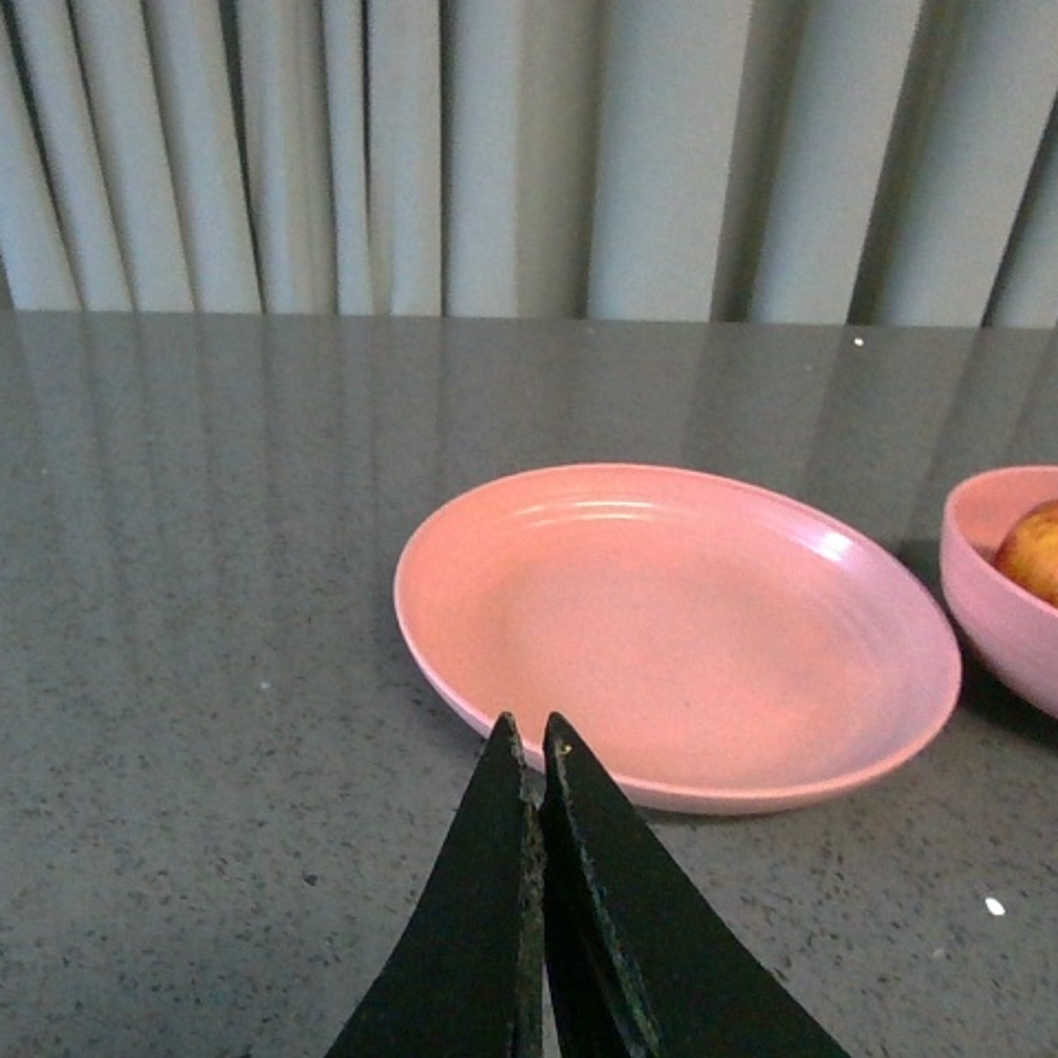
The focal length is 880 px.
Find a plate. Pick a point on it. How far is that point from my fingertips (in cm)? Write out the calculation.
Where the fingertips would meet: at (510, 727), depth ≈ 10.2 cm
Plate: at (739, 651), depth ≈ 32.7 cm
Forward = object depth − fingertip depth = 32.7 − 10.2 = 22.5 cm
Right of the fingertips ≈ 10.5 cm
Down from the fingertips ≈ 1.9 cm
Straight-line distance = √(forward² + right² + down²) = √(22.5² + 10.5² + 1.9²) = 24.9 cm
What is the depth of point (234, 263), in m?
0.659
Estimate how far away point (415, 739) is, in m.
0.292
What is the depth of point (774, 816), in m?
0.267
